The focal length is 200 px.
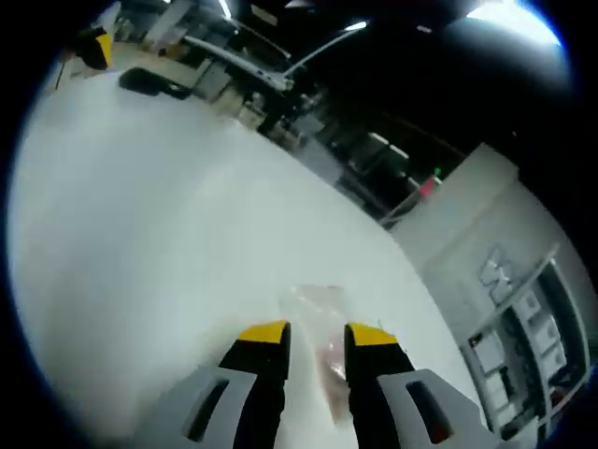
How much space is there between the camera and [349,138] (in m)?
4.195

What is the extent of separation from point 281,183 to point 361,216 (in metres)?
0.415

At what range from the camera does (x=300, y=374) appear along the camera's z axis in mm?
117

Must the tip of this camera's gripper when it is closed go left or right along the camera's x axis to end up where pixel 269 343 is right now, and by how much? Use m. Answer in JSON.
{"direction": "left", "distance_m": 0.031}

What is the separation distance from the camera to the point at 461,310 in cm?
202.4

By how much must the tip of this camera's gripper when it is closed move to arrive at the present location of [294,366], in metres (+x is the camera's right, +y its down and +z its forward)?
(-0.024, 0.041, -0.008)

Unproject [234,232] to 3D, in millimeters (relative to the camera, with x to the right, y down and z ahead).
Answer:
(-73, 0, 174)

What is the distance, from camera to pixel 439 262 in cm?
239.1

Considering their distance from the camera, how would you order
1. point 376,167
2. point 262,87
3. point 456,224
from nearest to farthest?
point 262,87
point 456,224
point 376,167

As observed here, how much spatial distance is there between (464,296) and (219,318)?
303.3 cm

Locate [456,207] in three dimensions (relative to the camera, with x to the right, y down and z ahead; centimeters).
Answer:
(205.7, -36.4, 227.8)

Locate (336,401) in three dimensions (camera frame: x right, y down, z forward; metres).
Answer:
(0.019, 0.135, 0.114)

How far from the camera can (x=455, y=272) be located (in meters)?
2.218

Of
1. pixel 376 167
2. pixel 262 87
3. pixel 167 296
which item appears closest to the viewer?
pixel 167 296

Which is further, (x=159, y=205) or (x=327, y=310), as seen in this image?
(x=327, y=310)

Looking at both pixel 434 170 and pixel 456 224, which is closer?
pixel 456 224

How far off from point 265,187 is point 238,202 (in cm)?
8.7

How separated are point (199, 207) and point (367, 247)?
39.1 cm

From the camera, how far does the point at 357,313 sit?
0.231 m

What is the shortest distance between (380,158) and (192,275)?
417.1cm

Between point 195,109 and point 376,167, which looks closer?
point 195,109

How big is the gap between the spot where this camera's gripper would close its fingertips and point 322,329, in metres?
0.055

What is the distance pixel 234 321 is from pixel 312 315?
0.081 meters

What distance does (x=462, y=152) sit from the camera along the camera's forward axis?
263.2 centimetres

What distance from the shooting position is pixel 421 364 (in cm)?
25.4

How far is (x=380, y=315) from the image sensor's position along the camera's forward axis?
273mm

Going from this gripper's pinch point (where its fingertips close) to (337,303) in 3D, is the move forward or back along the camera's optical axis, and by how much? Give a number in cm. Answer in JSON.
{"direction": "forward", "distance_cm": 9.0}
